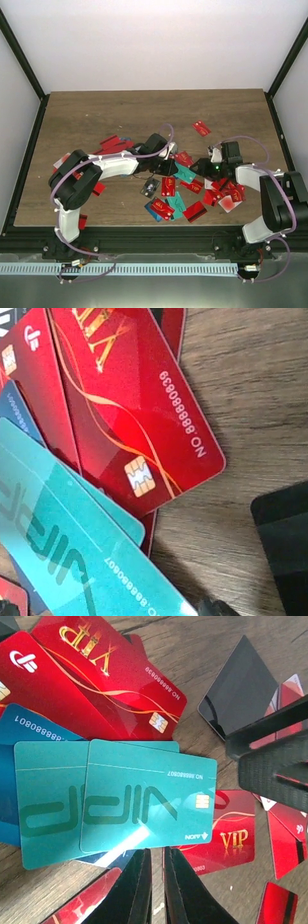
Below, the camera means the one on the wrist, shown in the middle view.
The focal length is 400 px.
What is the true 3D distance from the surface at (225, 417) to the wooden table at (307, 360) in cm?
2.3 cm

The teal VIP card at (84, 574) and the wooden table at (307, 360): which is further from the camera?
the teal VIP card

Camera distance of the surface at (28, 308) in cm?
15.3 cm

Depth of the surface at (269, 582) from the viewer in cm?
10.1 cm

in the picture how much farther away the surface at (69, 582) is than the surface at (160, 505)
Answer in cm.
2.3 cm

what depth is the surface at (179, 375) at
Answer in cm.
11.3 cm

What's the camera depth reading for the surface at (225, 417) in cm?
10.7 cm

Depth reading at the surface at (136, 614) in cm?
12.2 cm

